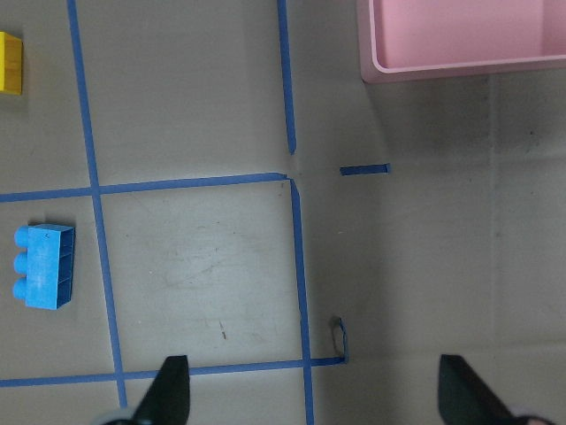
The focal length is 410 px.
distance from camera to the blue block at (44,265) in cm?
I'd estimate 47.5 cm.

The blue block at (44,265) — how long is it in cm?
Estimated 10.0 cm.

